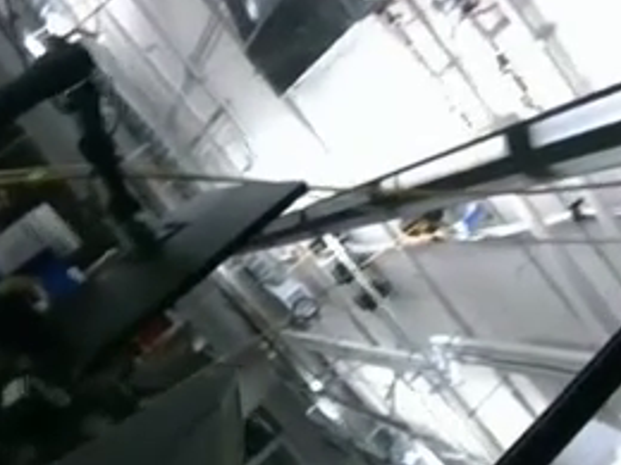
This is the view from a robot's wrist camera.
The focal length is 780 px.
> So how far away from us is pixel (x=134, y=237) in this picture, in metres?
1.519
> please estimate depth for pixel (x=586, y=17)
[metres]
2.517
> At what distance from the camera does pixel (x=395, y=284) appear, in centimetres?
493.7
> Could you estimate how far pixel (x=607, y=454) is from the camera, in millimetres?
3329
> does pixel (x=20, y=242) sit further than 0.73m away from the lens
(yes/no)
yes
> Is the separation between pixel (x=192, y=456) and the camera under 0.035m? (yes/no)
no
